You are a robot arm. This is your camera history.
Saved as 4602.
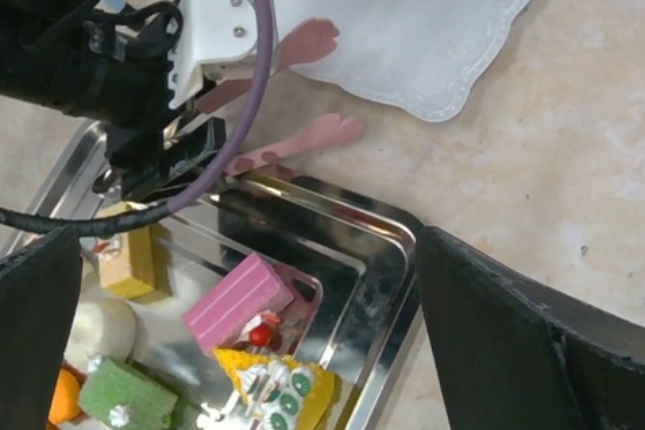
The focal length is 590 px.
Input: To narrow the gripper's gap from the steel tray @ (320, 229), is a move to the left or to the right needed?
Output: Right
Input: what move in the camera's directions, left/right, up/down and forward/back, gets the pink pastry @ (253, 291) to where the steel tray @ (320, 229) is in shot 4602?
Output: 4.6 centimetres right / 3.6 centimetres up / 3.0 centimetres forward
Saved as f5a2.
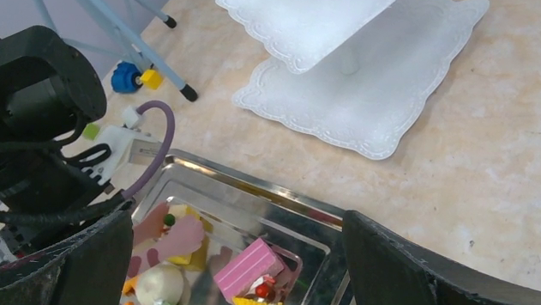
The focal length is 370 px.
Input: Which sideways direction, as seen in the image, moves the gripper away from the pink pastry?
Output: Left
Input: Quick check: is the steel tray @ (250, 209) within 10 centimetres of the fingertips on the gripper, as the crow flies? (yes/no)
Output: No
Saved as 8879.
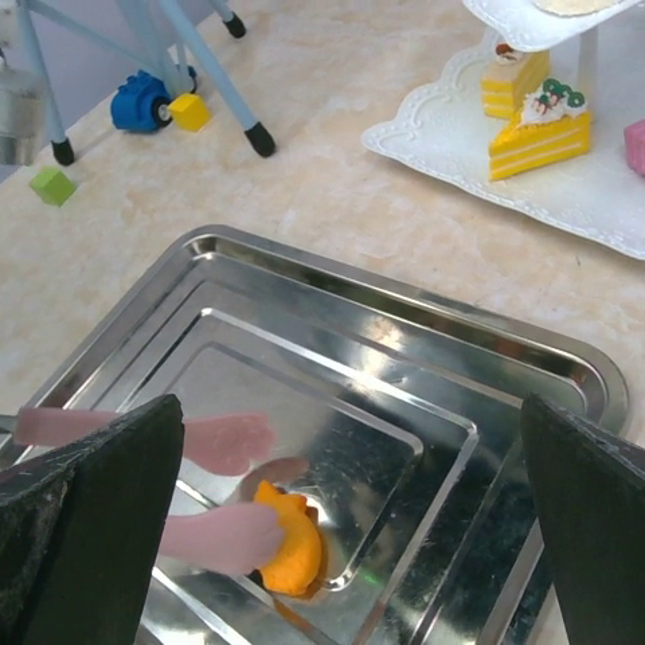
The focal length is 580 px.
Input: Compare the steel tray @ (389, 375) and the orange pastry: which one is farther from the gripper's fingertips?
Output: The steel tray
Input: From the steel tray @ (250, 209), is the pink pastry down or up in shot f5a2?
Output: Down
